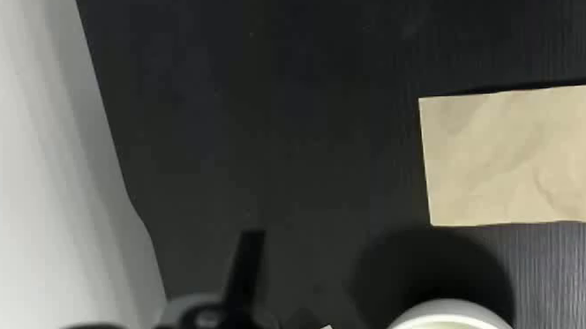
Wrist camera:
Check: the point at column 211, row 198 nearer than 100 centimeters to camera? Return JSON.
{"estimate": true}

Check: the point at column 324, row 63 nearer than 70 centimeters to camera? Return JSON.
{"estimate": true}

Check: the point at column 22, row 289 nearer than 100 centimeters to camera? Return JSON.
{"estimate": true}

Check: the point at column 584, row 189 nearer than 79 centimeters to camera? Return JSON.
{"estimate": true}

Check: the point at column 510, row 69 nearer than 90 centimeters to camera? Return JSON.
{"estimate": true}

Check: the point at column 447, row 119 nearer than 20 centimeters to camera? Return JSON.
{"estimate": false}

